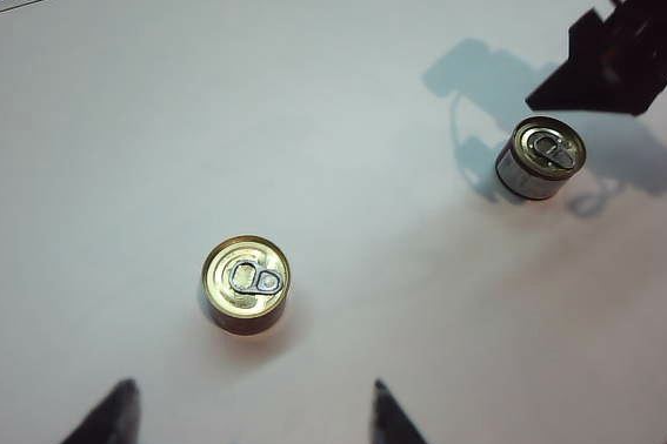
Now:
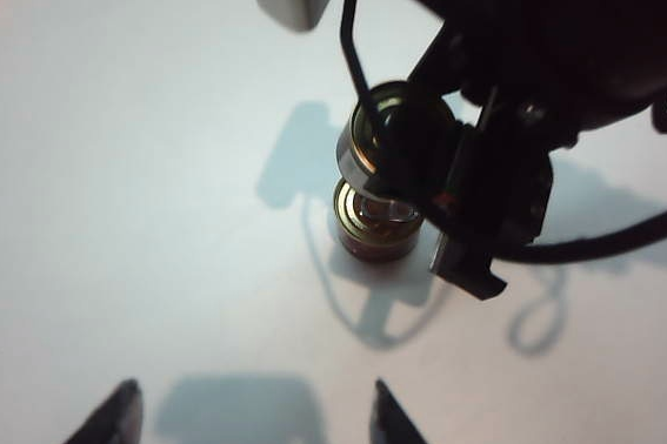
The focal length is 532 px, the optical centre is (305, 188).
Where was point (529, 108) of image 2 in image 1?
moved
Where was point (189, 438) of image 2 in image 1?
out of view
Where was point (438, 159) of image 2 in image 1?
moved
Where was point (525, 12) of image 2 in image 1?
moved
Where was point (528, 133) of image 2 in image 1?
moved
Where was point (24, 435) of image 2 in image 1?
out of view
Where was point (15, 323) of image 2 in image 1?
out of view
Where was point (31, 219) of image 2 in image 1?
out of view
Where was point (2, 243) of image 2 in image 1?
out of view
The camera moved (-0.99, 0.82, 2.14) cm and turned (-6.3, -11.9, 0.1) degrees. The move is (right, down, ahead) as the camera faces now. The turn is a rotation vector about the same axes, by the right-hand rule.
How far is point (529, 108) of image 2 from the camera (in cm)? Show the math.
Same point in image 1: it moved, so can't triangulate
Depth ≈ 17.2 cm
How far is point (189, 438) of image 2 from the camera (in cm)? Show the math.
Same point in image 1: out of view, so can't triangulate
Depth ≈ 30.0 cm
